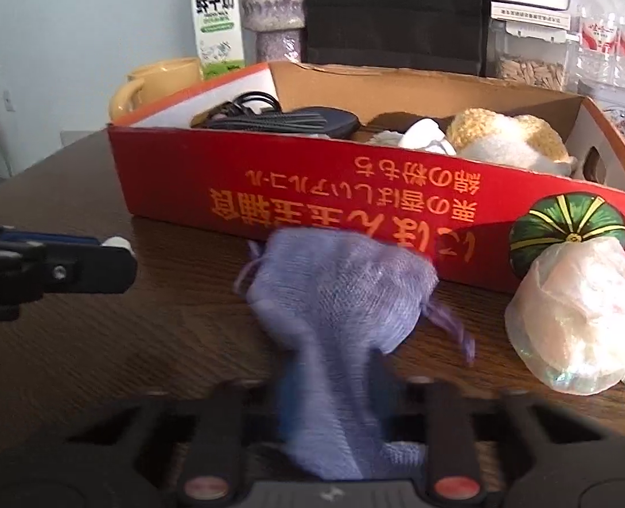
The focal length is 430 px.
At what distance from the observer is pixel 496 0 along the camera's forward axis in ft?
1.402

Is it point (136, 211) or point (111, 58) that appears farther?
point (111, 58)

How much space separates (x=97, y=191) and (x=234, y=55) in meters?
0.369

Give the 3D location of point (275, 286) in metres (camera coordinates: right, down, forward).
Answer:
(-0.016, 0.014, 0.186)

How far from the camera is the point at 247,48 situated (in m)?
0.698

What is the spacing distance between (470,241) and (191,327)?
143 mm

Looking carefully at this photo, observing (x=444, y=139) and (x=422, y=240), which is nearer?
(x=422, y=240)

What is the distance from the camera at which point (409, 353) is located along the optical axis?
178mm

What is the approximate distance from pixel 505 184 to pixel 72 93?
1295 millimetres

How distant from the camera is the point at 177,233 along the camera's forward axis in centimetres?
27.7

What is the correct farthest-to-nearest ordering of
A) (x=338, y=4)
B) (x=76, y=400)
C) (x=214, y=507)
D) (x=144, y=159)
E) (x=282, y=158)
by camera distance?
(x=338, y=4) > (x=144, y=159) > (x=282, y=158) > (x=76, y=400) > (x=214, y=507)

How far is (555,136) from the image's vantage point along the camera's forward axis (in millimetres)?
283

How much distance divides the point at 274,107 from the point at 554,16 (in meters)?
0.352

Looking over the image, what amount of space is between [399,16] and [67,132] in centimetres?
112.2

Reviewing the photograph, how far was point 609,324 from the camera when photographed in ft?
0.420

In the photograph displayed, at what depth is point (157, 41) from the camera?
0.847m

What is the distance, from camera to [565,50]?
0.426 m

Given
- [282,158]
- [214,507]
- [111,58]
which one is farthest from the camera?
[111,58]

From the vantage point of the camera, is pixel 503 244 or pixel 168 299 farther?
pixel 168 299

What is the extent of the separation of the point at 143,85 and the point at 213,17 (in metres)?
0.220

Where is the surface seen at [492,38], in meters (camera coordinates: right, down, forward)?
(0.236, -0.290, 0.482)

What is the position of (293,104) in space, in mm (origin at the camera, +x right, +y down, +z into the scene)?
(-22, -163, 447)

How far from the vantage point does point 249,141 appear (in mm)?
218
